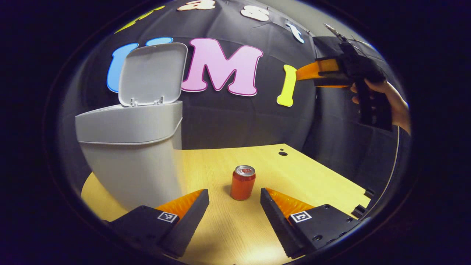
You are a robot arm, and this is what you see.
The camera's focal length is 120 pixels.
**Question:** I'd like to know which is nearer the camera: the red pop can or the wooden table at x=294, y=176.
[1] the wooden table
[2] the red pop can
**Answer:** [2]

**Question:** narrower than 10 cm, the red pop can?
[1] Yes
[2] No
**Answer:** [1]

